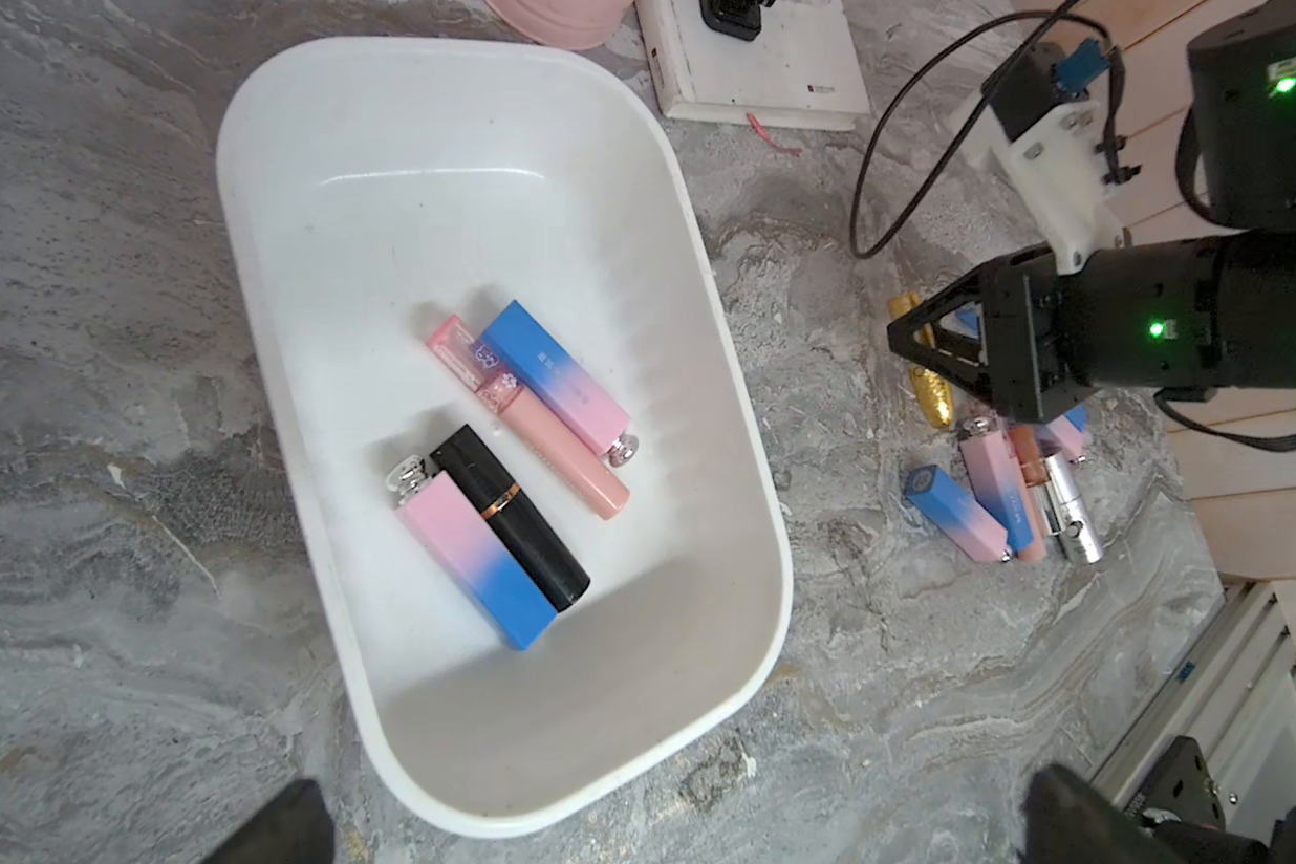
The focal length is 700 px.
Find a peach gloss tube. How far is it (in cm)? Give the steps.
Pixel: (525, 414)
Edges: (438, 329), (621, 509)
Span in pixels = √((621 − 438)² + (509 − 329)²) = 257 px
Real span ≈ 10.2 cm
Depth = focal length × real span ÷ span in pixels = 700 × 10.2 ÷ 257 = 27.8 cm
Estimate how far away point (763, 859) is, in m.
0.325
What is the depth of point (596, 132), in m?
0.300
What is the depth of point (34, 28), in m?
0.242
